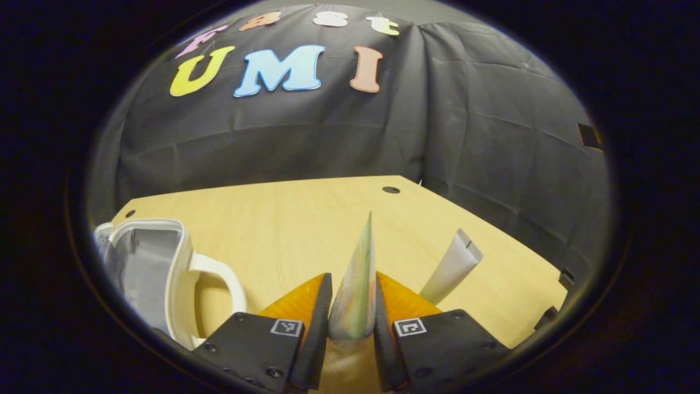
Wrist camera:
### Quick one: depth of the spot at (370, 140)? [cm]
About 80.0 centimetres from the camera.

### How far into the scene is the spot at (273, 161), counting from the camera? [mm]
It's 690 millimetres away.

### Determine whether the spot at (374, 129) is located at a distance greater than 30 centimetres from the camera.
Yes.

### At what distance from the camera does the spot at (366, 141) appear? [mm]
Depth: 796 millimetres.

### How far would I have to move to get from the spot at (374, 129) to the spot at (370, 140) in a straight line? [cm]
That's roughly 6.6 centimetres.

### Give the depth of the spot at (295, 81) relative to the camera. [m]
0.566 metres.

